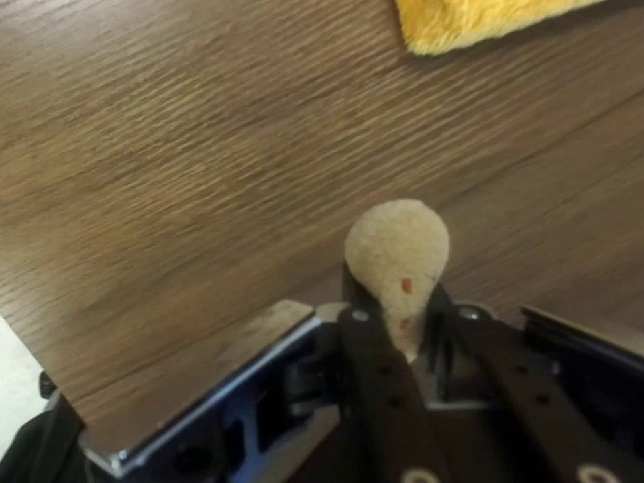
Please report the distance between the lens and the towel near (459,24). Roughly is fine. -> 7 in
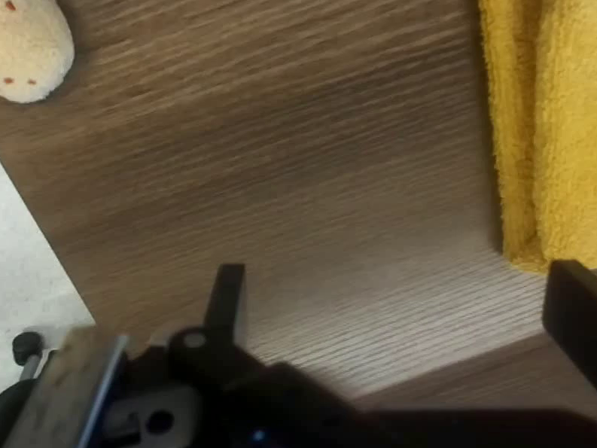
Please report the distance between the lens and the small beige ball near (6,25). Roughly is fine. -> 7 in
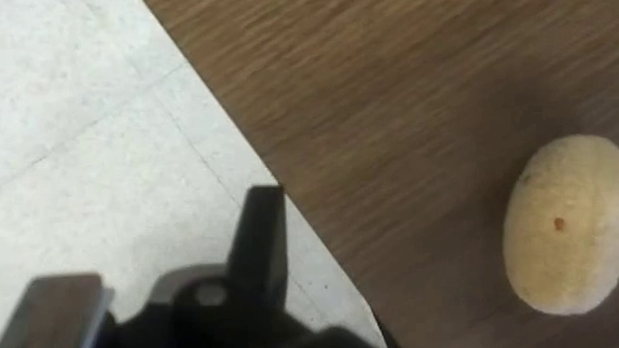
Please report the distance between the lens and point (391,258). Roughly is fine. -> 10 in
